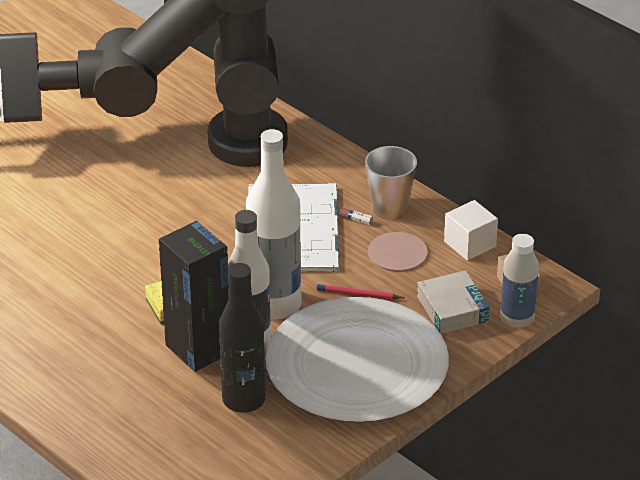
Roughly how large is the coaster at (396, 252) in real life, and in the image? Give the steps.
True size ≈ 8.7 cm
Opposite edges: (368, 252), (426, 252)
Apparent size = 426 - 368 = 58 px
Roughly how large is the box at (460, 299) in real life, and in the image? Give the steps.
True size ≈ 8.0 cm
Opposite edges: (425, 308), (480, 295)
Apparent size = sqrt((480 - 425)^2 + (308 - 295)^2) = 57 px
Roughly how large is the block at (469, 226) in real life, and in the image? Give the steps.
True size ≈ 7.5 cm
Opposite edges: (460, 207), (481, 252)
Apparent size = sqrt((481 - 460)^2 + (252 - 207)^2) = 50 px
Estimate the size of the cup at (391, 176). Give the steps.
True size ≈ 11.1 cm
Opposite edges: (391, 146), (391, 219)
Apparent size = 219 - 146 = 73 px
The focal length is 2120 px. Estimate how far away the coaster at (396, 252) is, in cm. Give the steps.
Depth = focal length * true size / apparent size = 2120 * 8.7 / 58 = 318.0 cm
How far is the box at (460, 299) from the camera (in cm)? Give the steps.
Depth = focal length * true size / apparent size = 2120 * 8.0 / 57 = 297.5 cm
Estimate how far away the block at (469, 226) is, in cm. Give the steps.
Depth = focal length * true size / apparent size = 2120 * 7.5 / 50 = 318.0 cm
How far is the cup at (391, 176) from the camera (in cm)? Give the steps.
Depth = focal length * true size / apparent size = 2120 * 11.1 / 73 = 322.4 cm
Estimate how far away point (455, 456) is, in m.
4.030
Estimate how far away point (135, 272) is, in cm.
314.1
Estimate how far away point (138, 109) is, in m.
3.256
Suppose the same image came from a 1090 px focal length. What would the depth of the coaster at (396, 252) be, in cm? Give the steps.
Depth = focal length * true size / apparent size = 1090 * 8.7 / 58 = 163.5 cm
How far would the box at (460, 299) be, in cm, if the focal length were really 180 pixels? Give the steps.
Depth = focal length * true size / apparent size = 180 * 8.0 / 57 = 25.3 cm
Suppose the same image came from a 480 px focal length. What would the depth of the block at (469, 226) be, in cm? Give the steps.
Depth = focal length * true size / apparent size = 480 * 7.5 / 50 = 72.0 cm
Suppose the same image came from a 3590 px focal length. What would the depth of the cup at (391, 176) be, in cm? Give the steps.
Depth = focal length * true size / apparent size = 3590 * 11.1 / 73 = 545.9 cm
